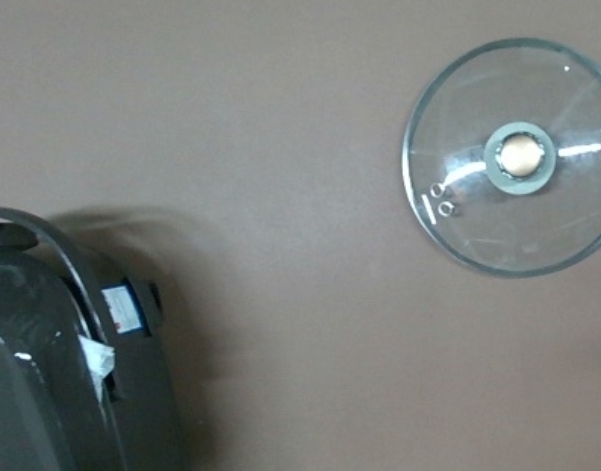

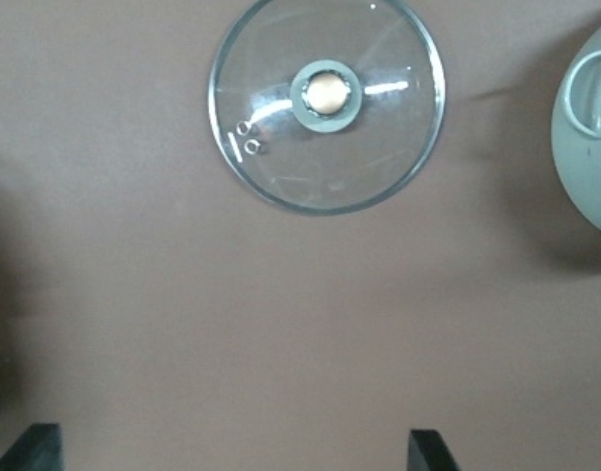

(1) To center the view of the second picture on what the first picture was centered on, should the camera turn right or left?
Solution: left
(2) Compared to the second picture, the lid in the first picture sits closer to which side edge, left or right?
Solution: right
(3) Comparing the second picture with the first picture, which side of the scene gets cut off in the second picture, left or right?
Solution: left
